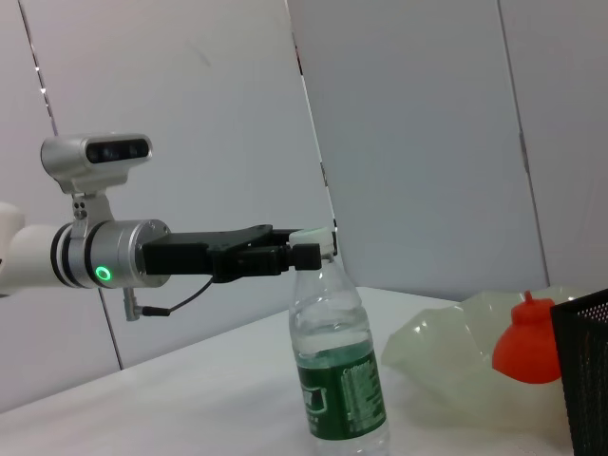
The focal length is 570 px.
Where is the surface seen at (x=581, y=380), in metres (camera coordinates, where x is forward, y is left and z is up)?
(0.353, -0.165, -0.092)

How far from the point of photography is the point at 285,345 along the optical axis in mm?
777

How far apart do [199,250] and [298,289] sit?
88 mm

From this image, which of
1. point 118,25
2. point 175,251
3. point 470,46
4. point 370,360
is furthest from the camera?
point 118,25

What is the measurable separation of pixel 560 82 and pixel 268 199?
49.2 centimetres

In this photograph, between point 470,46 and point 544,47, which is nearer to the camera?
point 544,47

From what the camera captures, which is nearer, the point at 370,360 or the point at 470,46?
the point at 370,360

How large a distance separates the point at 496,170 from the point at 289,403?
1.227 feet

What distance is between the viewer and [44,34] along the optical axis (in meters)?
0.782

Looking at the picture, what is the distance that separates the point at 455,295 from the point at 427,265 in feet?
0.200

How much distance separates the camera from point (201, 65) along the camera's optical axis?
2.925ft

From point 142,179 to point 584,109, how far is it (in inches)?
23.19

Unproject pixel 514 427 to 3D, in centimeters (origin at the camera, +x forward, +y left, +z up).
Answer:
(44.5, -15.6, -15.2)

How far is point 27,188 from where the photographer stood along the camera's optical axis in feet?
2.536

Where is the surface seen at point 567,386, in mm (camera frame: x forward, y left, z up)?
(366, -162, -99)

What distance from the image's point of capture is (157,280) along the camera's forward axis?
479 millimetres

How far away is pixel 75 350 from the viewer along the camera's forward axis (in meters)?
0.810

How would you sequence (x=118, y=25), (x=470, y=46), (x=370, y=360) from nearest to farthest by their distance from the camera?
(x=370, y=360)
(x=470, y=46)
(x=118, y=25)

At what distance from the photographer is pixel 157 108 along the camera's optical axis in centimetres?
85.8

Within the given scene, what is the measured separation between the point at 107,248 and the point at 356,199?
544 mm

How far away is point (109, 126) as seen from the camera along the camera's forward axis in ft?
2.710

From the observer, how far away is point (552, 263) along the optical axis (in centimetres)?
67.9

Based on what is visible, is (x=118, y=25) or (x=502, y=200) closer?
(x=502, y=200)
